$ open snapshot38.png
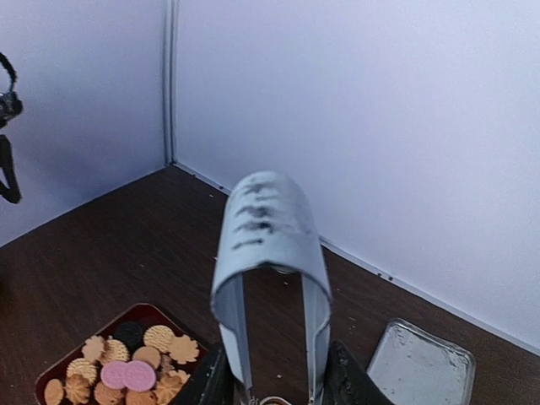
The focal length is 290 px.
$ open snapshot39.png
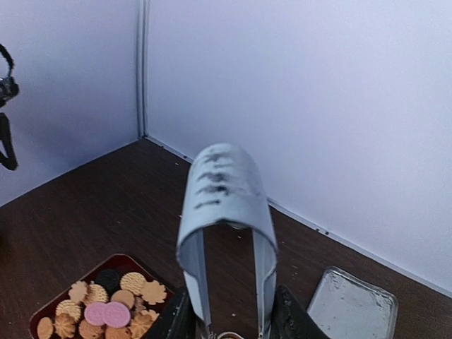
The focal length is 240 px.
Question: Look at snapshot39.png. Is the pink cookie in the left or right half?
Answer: Left.

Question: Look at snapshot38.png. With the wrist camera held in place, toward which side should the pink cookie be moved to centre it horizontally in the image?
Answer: Right.

